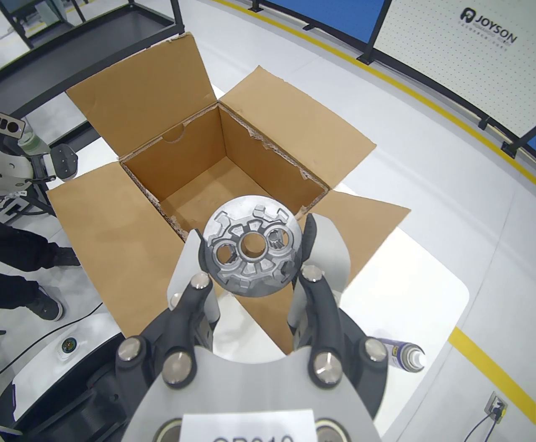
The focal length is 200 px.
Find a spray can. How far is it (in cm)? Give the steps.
Position in the image: (398, 350)
Opposite edges: (398, 368), (402, 341)
Apparent span = √((402 - 398)² + (368 - 341)²) = 27 px
Physical span ≈ 4.3 cm
Distance = focal length × physical span / apparent span = 200 × 4.3 / 27 = 31.9 cm
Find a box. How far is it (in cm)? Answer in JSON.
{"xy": [225, 138], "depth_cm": 49.2}
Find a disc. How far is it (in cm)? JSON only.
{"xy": [251, 252], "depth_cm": 10.4}
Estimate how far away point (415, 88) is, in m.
1.764
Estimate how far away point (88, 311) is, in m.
0.947
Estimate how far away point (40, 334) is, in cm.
88.3
